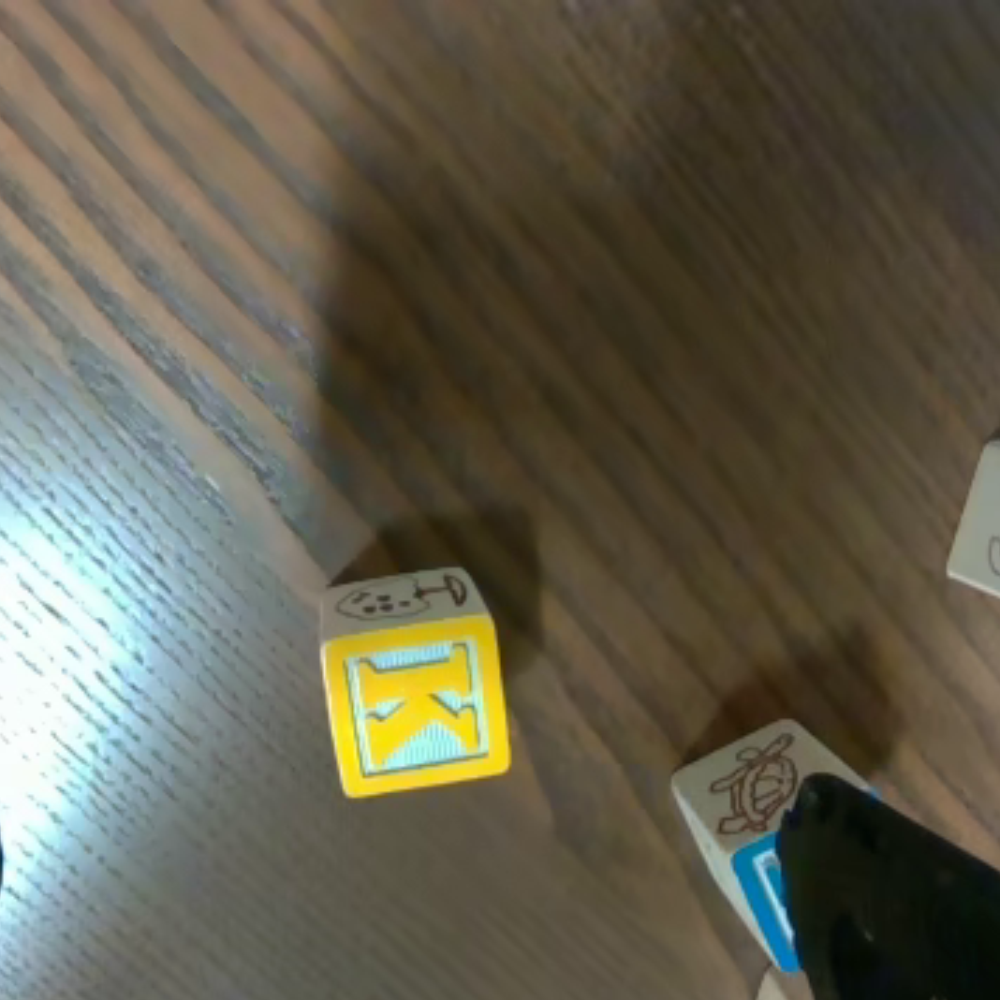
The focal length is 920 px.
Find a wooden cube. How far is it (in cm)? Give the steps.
Position in the image: (411, 655)
Opposite edges: (397, 578), (428, 783)
Apparent span = sqrt((428 - 397)^2 + (783 - 578)^2) = 207 px
Physical span: about 3.8 cm
Distance = focal length * physical span / apparent span = 920 * 3.8 / 207 = 16.9 cm
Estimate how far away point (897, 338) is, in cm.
17.9
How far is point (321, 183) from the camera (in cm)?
16.5
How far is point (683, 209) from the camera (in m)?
0.171
